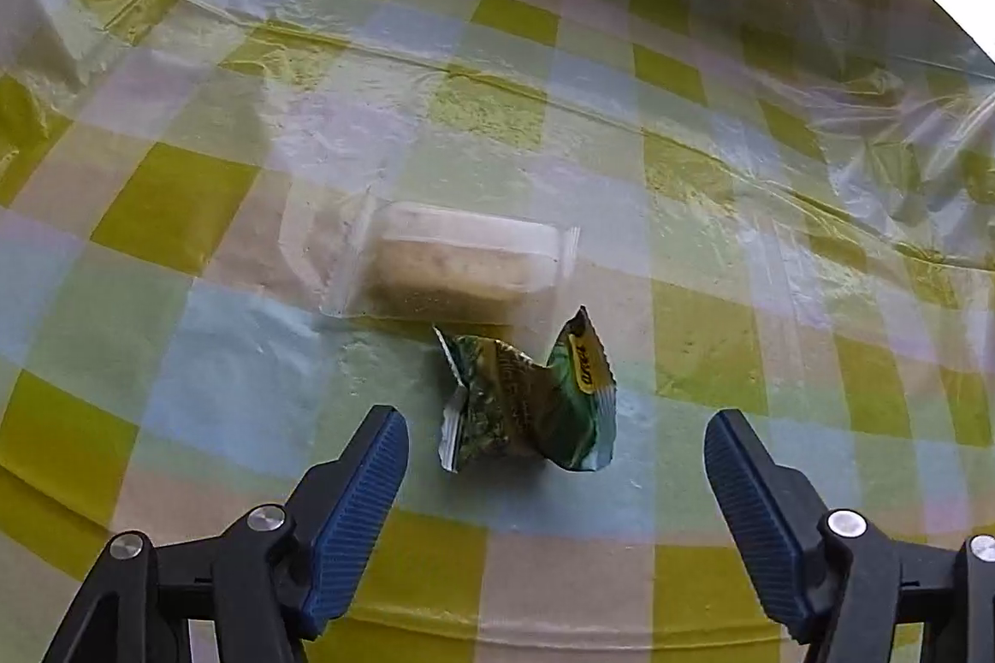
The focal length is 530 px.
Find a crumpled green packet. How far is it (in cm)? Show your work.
Pixel: (534, 401)
Edge pixels: (454, 392), (616, 388)
Apparent span = √((616 - 454)² + (392 - 388)²) = 162 px
Actual span ≈ 4.6 cm
Depth = focal length × actual span / apparent span = 530 × 4.6 / 162 = 15.0 cm
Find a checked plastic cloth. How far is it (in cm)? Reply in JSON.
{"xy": [735, 337], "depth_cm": 22.2}
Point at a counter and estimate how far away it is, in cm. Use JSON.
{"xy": [136, 200], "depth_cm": 15.6}
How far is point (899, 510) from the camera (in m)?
0.200
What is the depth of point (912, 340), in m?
0.280
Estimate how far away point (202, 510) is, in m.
0.115
